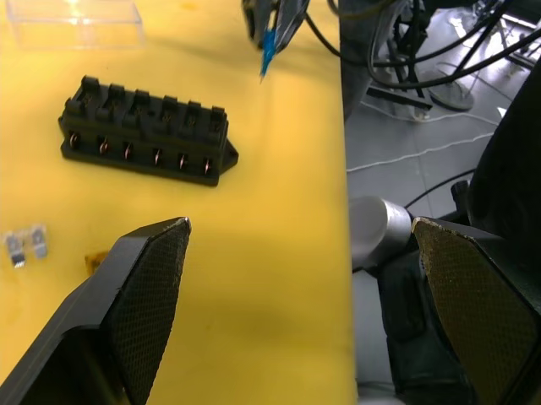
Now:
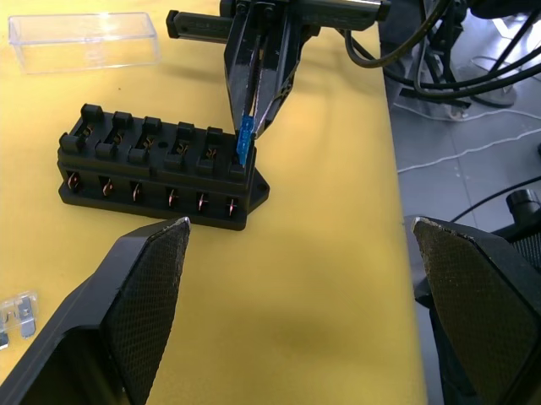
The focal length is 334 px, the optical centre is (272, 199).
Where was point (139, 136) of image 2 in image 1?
[130, 105]
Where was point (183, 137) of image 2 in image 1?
[168, 108]
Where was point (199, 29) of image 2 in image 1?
moved
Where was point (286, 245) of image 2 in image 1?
[251, 199]
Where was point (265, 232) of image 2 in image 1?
[233, 188]
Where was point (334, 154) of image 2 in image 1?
[294, 132]
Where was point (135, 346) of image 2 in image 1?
on the gripper
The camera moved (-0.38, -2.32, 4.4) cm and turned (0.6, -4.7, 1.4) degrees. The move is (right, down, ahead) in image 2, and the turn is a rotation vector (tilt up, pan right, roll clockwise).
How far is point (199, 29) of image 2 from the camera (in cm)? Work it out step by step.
In image 1: it moved, so can't triangulate
Estimated depth: about 19.1 cm
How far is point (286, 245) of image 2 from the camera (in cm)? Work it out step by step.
In image 1: (251, 199)
Lens distortion: small
Corrected for the turn = (251, 199) rotated by (-0.6, 4.7, -1.4) degrees = (278, 203)
Disparity in y = 203 - 245 = -42 px
Pixels from centre = 203 - 199 = 4 px
Depth = (focal length * move down - pixels from centre * move ahead) / disparity = (334 * (-2.32) - 4 * 4.4) / (-42) = (-774.88 - 17.6) / (-42) = -792.48 / (-42) = 18.9 cm
